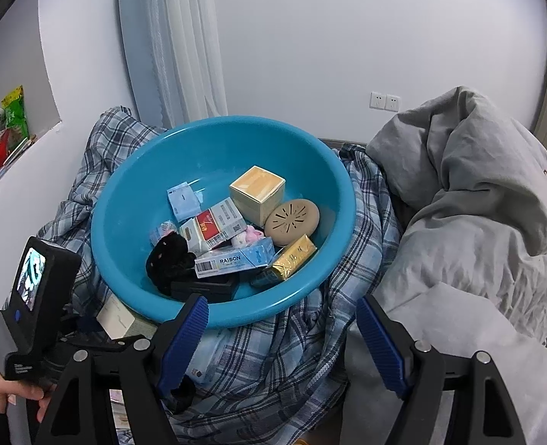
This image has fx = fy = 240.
Q: how far away is the spot at (x=231, y=427) from the camera in this shot
Measure in mm.
A: Approximately 147 millimeters.
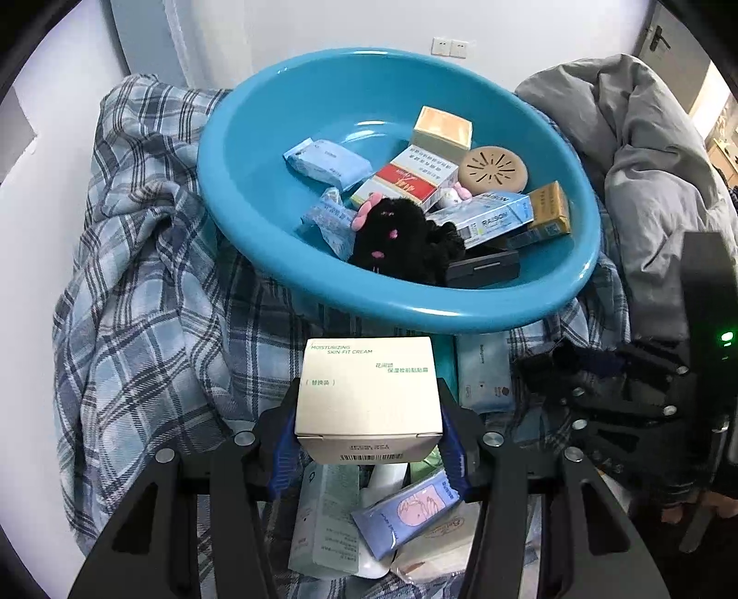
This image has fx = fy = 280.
Q: how far away is the spot at (x=267, y=110) from the camera in this shot
Measure in mm.
A: Approximately 211 millimeters.
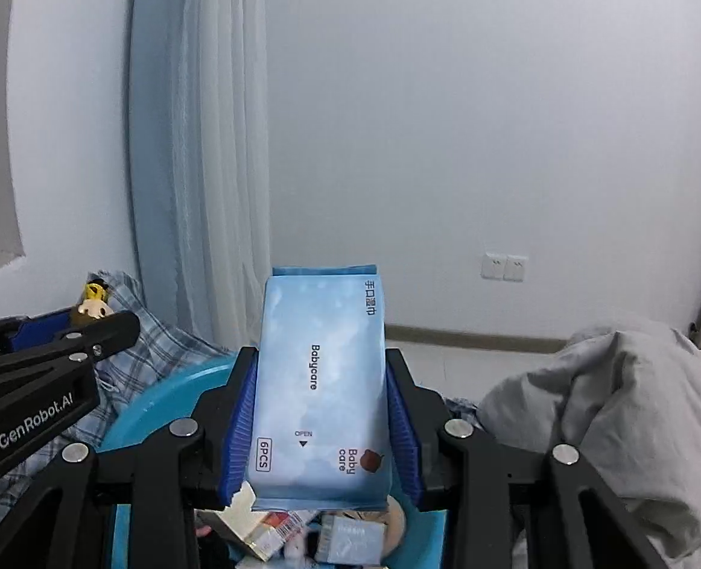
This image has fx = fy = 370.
Q: how far away is the spot at (x=117, y=117) from the camera in this shot
Measure in mm.
A: Approximately 617 millimeters.
